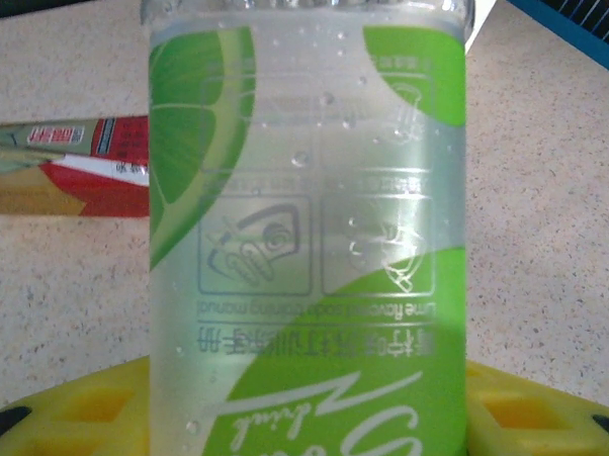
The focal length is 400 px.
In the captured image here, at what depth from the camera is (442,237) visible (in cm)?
5.7

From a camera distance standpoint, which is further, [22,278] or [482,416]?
[22,278]

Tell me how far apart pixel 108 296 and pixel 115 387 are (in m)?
0.23

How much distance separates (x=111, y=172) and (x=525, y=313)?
0.31 meters

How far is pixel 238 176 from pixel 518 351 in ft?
0.95

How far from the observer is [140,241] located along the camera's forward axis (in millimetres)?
298

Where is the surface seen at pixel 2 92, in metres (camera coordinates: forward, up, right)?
(0.368, 0.128, -0.286)

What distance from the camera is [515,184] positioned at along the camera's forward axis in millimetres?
360

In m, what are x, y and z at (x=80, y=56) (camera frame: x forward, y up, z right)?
(0.405, 0.180, -0.234)

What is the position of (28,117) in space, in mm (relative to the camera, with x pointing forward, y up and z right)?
(354, 101, -251)

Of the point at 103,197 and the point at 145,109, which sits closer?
the point at 103,197

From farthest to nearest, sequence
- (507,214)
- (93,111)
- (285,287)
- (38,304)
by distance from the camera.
(93,111), (507,214), (38,304), (285,287)

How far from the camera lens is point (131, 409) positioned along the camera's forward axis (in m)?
0.06

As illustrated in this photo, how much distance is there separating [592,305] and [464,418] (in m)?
0.31

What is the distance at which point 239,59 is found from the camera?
54 mm

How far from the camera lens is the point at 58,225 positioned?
29.9cm

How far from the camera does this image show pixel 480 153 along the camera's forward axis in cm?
37.9

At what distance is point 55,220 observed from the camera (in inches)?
11.83

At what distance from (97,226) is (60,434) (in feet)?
0.91

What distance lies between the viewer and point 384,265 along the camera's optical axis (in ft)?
0.17

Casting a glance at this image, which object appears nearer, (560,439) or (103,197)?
(560,439)

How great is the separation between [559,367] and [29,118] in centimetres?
47.8

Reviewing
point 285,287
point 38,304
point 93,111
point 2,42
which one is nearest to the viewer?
point 285,287
